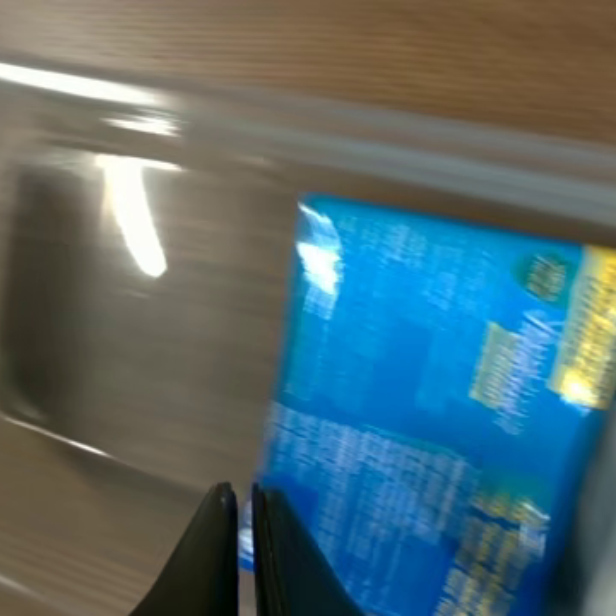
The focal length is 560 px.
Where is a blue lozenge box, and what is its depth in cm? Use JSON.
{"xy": [462, 324], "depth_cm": 13.6}
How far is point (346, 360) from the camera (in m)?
0.14
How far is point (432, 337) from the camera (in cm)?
13.8
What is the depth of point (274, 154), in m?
0.18
